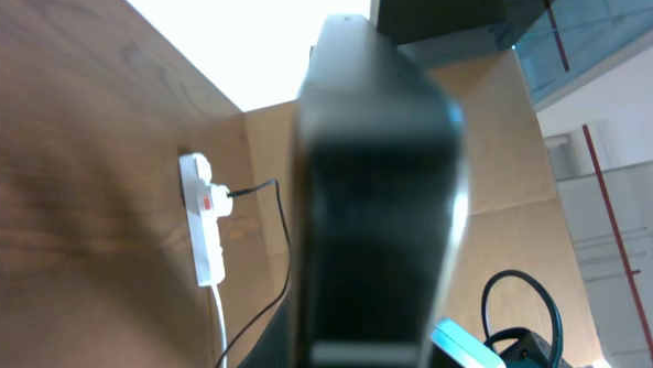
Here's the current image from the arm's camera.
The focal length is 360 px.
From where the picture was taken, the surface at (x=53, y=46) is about 34.4 cm away.
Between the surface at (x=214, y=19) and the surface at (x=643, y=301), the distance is 402.4 cm.
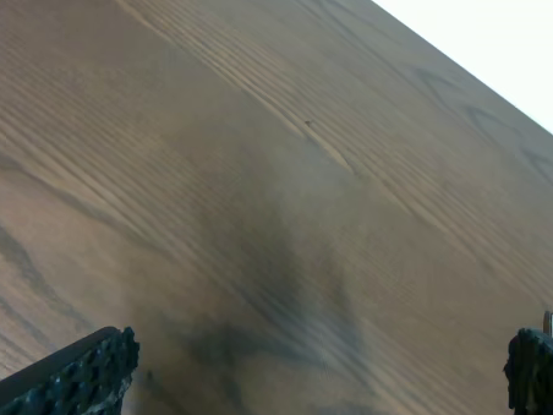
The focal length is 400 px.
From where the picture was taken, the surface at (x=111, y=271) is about 27.8 cm away.
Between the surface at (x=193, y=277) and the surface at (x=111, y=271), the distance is 5.3 cm.
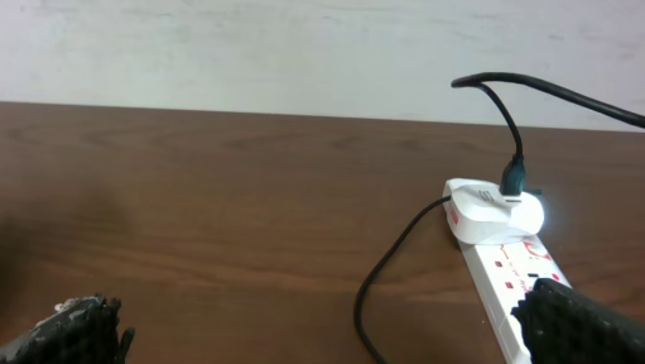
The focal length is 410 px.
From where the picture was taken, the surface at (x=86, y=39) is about 55.2 cm away.
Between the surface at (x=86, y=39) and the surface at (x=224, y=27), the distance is 19.8 cm.
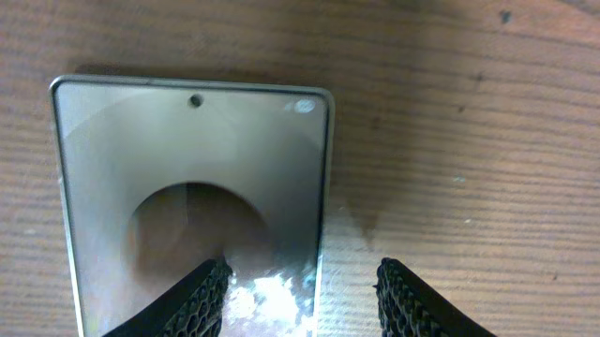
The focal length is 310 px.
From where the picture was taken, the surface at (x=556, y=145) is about 11.1 cm away.
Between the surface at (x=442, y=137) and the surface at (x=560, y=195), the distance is 5.8 cm.
